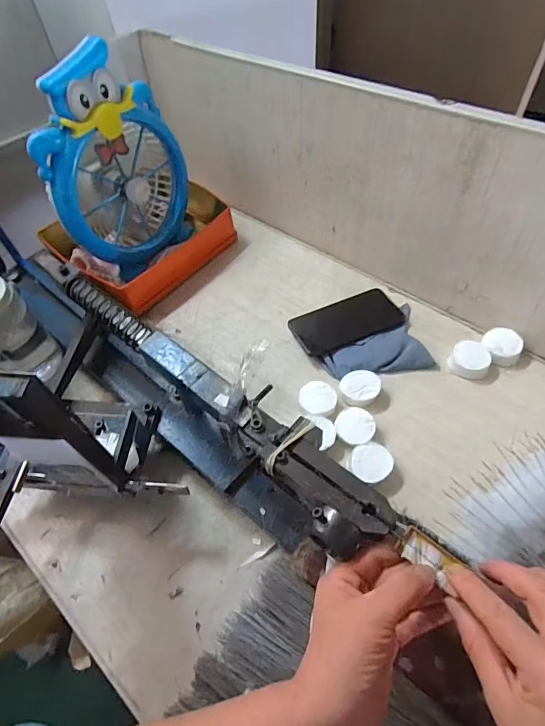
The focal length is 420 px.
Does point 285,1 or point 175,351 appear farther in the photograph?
point 285,1

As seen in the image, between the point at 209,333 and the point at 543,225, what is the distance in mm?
446

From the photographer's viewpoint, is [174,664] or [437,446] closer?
[174,664]

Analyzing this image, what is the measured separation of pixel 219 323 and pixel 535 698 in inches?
21.07

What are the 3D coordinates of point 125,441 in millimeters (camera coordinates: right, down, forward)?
(-146, 78, 414)

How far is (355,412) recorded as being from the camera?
518 millimetres

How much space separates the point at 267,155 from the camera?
0.68 meters

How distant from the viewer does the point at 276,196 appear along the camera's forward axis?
0.72 m

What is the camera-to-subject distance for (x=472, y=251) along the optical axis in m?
0.54

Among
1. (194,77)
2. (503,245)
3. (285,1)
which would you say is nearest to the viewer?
(503,245)

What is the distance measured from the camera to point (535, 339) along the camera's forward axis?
1.818ft

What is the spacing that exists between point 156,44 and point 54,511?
0.74 m

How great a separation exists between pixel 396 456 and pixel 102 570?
1.166 ft

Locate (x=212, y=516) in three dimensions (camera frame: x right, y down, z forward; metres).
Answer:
(-0.069, 0.177, 0.479)

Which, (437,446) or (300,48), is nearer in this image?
(437,446)

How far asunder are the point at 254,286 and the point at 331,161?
0.721ft

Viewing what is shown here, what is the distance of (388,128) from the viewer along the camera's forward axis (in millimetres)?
511

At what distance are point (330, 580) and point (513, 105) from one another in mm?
1309

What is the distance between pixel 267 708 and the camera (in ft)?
0.85

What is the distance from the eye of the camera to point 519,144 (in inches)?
16.90

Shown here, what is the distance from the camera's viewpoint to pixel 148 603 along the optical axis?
432 mm

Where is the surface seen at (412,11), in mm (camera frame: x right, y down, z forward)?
(396, -995, 1179)

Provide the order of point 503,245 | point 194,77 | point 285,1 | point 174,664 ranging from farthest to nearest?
1. point 285,1
2. point 194,77
3. point 503,245
4. point 174,664
